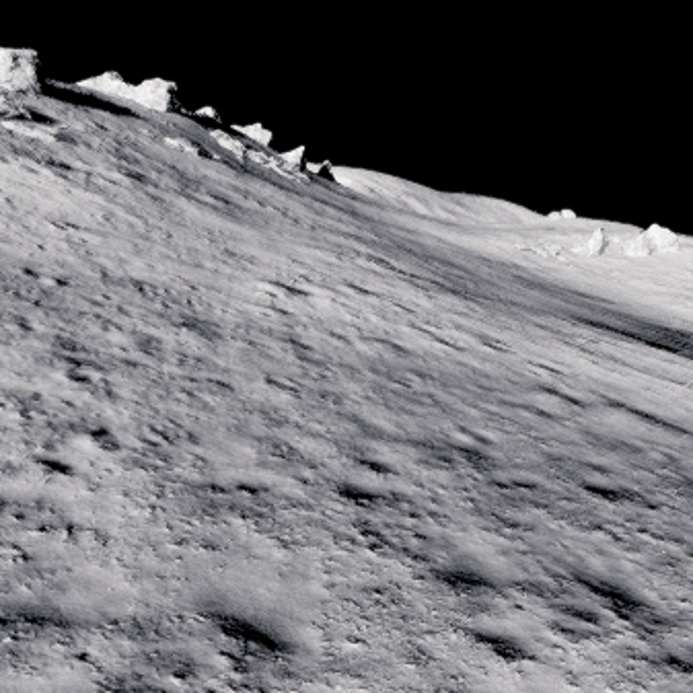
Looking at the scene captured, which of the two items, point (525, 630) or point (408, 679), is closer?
point (408, 679)

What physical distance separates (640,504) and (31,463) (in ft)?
27.8

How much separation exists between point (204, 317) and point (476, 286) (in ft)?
55.6

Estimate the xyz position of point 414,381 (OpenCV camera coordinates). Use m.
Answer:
(1.55, 0.81, 14.42)

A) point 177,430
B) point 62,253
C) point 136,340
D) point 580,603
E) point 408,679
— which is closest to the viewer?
point 408,679

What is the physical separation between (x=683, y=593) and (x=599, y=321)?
24.6m

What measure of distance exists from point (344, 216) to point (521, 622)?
41121mm

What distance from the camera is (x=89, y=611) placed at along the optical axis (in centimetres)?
606

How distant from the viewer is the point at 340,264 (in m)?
27.7

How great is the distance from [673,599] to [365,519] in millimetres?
3933

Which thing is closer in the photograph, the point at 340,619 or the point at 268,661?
the point at 268,661

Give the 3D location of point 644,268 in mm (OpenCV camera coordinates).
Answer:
(26404, -6920, 55818)

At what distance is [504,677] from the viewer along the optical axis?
18.1 ft

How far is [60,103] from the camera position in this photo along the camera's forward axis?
44.2m

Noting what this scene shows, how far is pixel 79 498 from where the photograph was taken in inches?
314

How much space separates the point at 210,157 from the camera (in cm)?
4951

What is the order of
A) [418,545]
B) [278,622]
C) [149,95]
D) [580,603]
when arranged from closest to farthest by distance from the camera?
[278,622], [580,603], [418,545], [149,95]

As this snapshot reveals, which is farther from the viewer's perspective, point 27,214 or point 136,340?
point 27,214

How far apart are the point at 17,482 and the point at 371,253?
25475mm

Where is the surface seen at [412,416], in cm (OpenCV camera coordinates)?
(127, 133, 1218)

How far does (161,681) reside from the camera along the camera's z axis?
526cm

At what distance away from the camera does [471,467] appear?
10.2m

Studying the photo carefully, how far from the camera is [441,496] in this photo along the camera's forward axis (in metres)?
9.08
